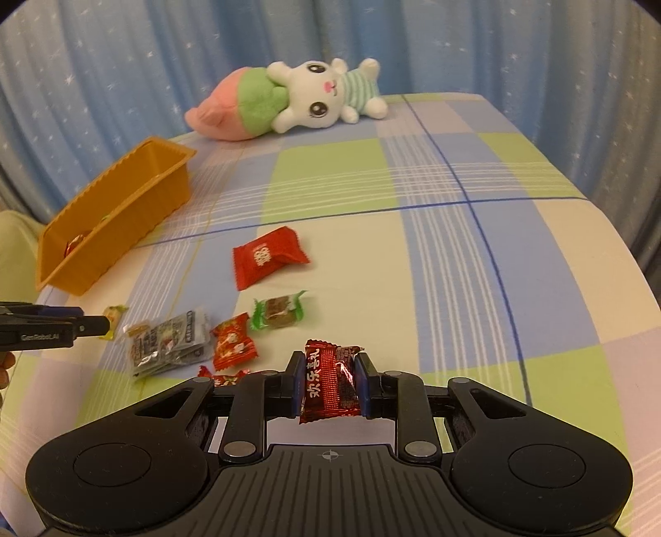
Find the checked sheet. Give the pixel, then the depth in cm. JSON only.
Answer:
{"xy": [454, 269], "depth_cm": 23.5}

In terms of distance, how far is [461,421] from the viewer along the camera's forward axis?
0.071 m

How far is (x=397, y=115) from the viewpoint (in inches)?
17.91

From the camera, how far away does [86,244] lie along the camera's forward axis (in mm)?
278

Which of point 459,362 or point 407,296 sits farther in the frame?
point 407,296

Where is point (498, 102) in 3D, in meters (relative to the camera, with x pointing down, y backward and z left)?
(-0.471, -0.605, -0.434)

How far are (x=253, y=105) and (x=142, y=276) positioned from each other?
30.4 cm

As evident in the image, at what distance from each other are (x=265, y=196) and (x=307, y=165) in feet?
0.252

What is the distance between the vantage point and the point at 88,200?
390 mm

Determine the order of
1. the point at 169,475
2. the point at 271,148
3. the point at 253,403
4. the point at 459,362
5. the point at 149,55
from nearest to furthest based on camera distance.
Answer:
the point at 169,475 < the point at 253,403 < the point at 459,362 < the point at 271,148 < the point at 149,55

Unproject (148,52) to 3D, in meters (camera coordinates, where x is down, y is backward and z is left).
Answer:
(-0.572, -0.494, 0.443)

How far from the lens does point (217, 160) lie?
1.503ft

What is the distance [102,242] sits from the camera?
30.1cm

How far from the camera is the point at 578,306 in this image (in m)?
0.186

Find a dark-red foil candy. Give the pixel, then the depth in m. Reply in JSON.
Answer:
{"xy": [329, 381], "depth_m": 0.125}

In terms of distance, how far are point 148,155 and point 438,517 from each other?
1.914 feet

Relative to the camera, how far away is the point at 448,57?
492mm

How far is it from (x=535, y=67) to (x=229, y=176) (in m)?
0.765

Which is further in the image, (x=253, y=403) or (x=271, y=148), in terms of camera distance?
(x=271, y=148)
